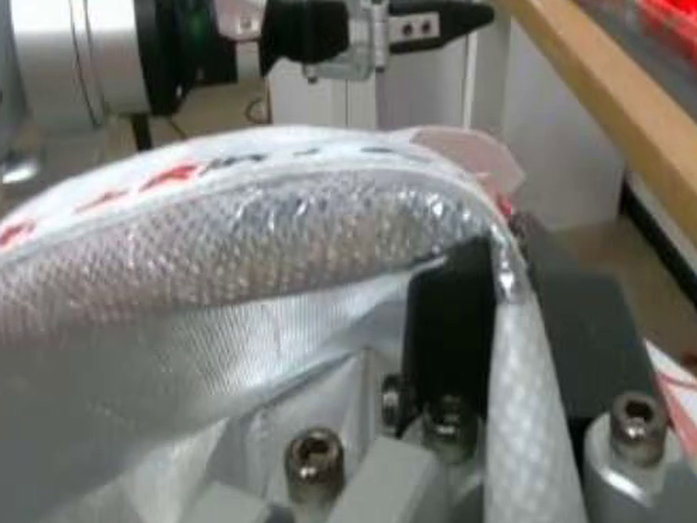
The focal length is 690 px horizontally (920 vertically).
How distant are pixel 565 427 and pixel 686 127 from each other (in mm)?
320

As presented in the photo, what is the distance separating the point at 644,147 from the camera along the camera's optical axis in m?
0.36

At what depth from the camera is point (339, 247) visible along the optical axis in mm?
131

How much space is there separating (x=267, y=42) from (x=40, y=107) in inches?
4.43

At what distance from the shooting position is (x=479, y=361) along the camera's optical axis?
0.367 feet

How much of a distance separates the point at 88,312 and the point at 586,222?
161.3 cm

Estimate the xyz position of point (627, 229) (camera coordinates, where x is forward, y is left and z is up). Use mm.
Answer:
(1562, -668, 56)

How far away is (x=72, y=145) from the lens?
37.1 centimetres

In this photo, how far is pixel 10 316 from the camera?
5.43 inches

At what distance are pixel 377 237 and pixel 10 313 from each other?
0.227 ft

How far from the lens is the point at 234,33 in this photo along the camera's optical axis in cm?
35.6

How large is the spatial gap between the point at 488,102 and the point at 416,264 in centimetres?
84.4

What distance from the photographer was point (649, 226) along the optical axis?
1516 mm

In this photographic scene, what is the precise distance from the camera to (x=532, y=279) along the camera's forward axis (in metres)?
0.12

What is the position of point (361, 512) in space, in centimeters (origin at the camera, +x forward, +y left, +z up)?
(7.8, -0.2, -2.1)

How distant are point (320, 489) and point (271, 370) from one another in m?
0.06

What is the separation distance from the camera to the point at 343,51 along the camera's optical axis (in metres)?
0.35

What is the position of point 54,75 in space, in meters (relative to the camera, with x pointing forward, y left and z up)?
(0.352, 0.140, 0.068)
